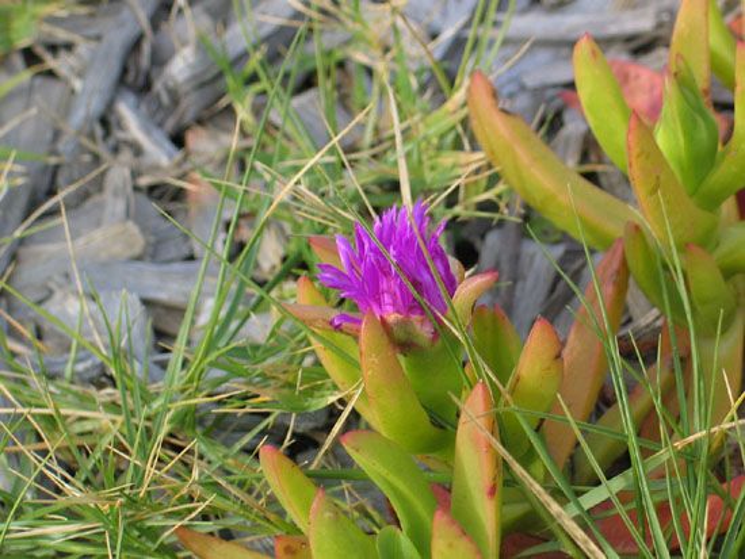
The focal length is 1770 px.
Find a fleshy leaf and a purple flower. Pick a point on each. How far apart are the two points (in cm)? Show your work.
Fleshy leaf: pixel (588, 351), depth ≈ 59.5 cm
Purple flower: pixel (381, 271), depth ≈ 54.8 cm
Gap across the image ≈ 7.5 cm
Depth gap = 59.5 - 54.8 = 4.7 cm
Distance = sqrt(gap across the image^2 + depth gap^2) = sqrt(7.5^2 + 4.7^2) = 8.9 cm
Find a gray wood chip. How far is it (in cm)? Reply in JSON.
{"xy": [81, 253], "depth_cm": 76.3}
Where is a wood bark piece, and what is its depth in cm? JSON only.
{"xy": [148, 279], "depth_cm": 74.8}
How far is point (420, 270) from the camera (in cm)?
55.1
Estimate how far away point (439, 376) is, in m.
0.569
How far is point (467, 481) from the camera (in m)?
0.536
